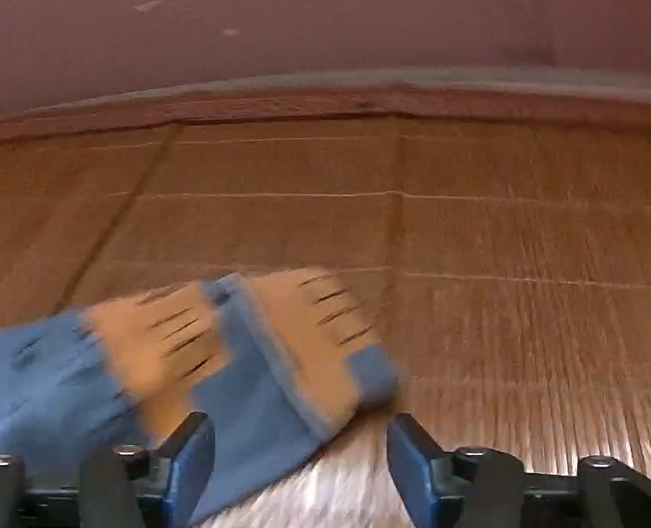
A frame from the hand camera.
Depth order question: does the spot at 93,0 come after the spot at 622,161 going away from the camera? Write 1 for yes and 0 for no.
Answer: 1
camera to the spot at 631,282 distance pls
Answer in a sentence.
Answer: From where the picture was taken, the spot at 631,282 is about 239 mm away.
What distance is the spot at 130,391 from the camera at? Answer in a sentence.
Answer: In camera coordinates, the spot at 130,391 has a depth of 188 mm.
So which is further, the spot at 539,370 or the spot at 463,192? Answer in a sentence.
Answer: Out of the spot at 539,370 and the spot at 463,192, the one further from the camera is the spot at 463,192.
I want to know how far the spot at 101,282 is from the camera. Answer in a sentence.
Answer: The distance from the camera to the spot at 101,282 comes out to 270 mm.
